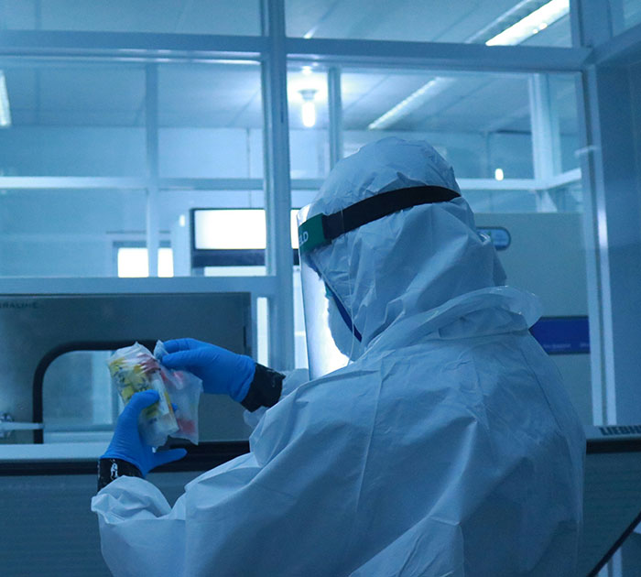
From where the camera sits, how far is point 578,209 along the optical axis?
3268 mm

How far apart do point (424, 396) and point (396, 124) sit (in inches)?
160

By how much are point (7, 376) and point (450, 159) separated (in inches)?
183

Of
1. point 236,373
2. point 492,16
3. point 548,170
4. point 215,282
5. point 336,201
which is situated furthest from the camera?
point 548,170

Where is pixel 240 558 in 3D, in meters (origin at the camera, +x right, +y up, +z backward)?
(-0.09, -0.32, -0.83)

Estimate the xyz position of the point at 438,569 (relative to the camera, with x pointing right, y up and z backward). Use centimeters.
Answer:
(13, -32, -79)

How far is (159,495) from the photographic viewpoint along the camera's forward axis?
96 cm

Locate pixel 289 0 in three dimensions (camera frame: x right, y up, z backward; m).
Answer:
(-0.09, 0.80, -1.96)

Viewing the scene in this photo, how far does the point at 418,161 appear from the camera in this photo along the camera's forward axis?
1048 mm

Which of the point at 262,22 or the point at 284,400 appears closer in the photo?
the point at 284,400

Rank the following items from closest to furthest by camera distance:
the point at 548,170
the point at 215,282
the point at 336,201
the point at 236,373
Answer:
the point at 336,201 < the point at 236,373 < the point at 215,282 < the point at 548,170

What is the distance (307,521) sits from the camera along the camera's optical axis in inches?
32.7

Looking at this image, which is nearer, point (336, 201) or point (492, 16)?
point (336, 201)

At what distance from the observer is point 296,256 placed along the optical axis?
6.57 feet

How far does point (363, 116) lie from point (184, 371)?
3.52 meters

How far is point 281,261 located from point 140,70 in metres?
1.82

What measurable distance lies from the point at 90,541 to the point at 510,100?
4033 millimetres

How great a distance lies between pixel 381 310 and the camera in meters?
1.01

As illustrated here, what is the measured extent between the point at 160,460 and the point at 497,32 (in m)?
1.71

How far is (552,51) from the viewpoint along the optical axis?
6.64 feet

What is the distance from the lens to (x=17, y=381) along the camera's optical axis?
1785mm

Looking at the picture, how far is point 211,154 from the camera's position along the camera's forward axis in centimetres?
525

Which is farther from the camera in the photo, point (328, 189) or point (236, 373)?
point (236, 373)
